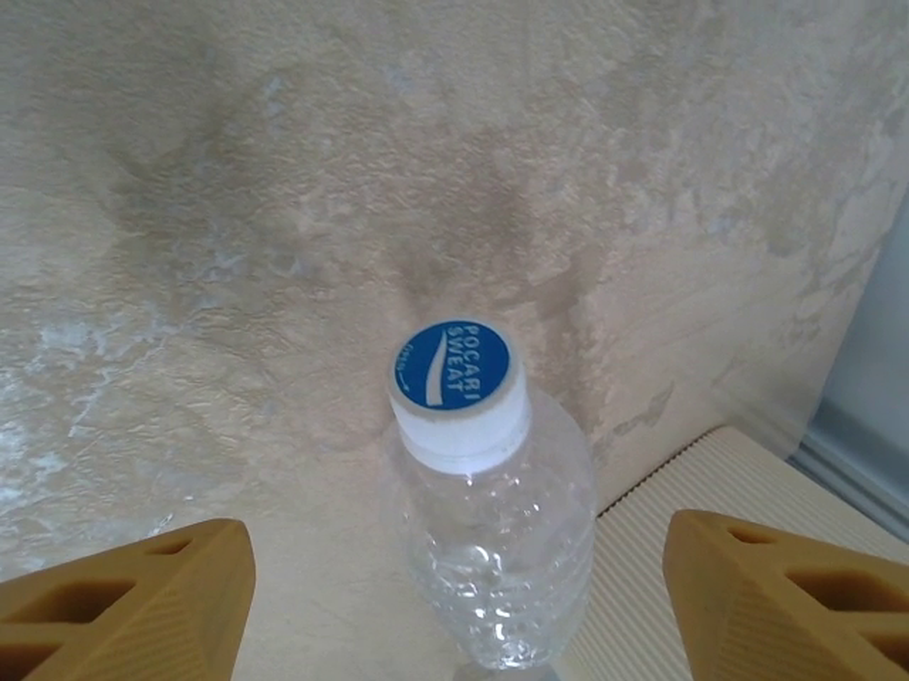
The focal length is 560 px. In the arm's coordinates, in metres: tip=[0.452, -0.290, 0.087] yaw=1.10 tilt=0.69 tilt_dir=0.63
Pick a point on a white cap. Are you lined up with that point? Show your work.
White cap: pixel (459, 379)
Where the gripper would land if lowered vertically: (296, 335)
Error right in the image ≈ 0.021 m
Error up in the image ≈ 0.004 m
Image right, in the arm's axes = (cos(yaw), sin(yaw)) = (cos(1.10), sin(1.10)) = (0.454, 0.891)
Image up, in the arm's axes = (-sin(yaw), cos(yaw)) = (-0.891, 0.454)
Move = error right · image right + error up · image up = 0.021 · (0.454, 0.891) + 0.004 · (-0.891, 0.454) = (0.006, 0.021) m
Goal = tip + move = (0.452, -0.290) + (0.006, 0.021) = (0.458, -0.269) m
Length of the move = √(0.006² + 0.021²) = 0.022 m
Lined up (within 0.02 m)? 0.022 ≥ 0.02, so no
